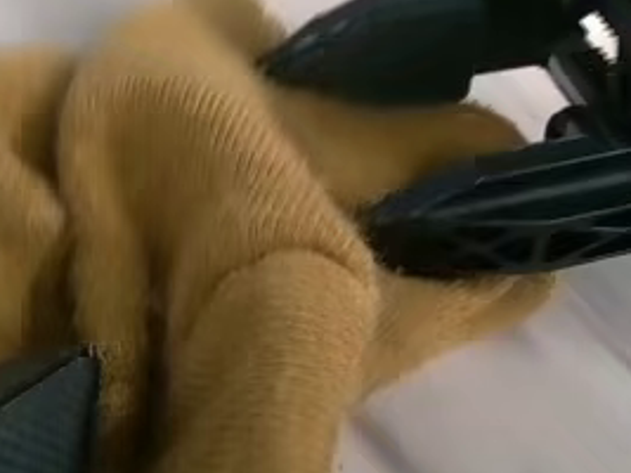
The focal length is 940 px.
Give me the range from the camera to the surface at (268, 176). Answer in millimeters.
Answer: Estimated at 112 millimeters.
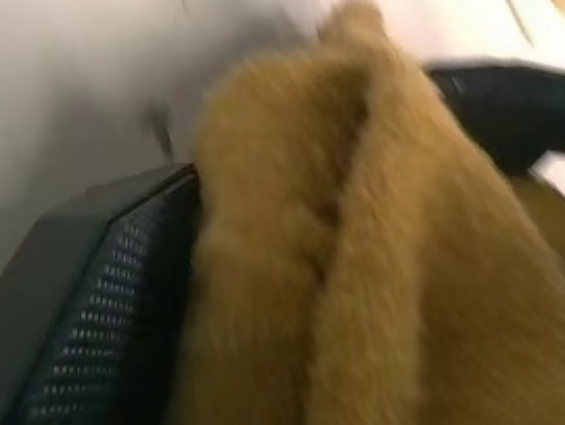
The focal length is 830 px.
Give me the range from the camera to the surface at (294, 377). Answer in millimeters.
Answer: Estimated at 82 millimeters.
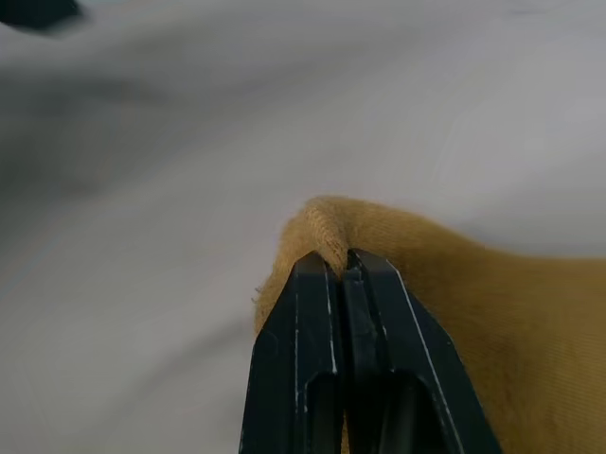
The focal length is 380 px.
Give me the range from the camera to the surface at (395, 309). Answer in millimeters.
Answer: Estimated at 65 millimeters.
